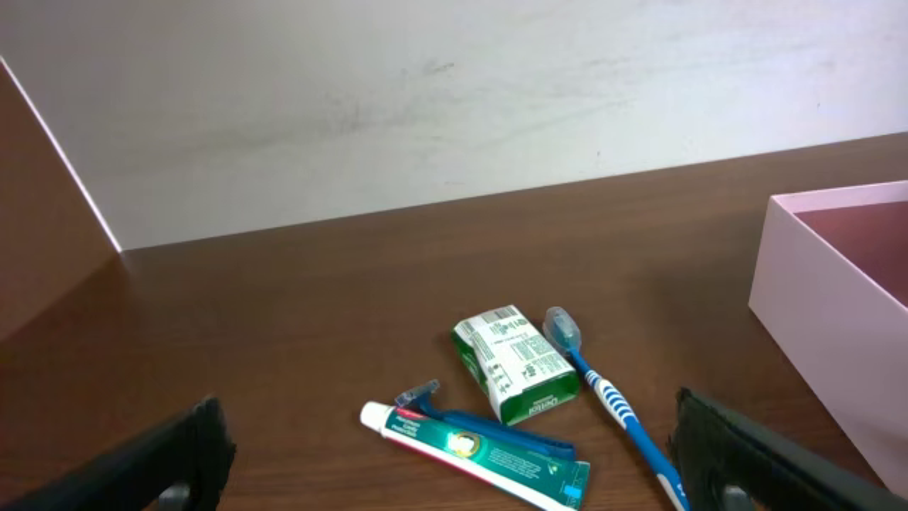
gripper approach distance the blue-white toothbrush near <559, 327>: 21.4 cm.
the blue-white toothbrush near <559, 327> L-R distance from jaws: 7.8 cm right.
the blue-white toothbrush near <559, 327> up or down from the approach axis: Down.
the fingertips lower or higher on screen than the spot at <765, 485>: Higher.
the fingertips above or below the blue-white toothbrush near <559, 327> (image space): Below.
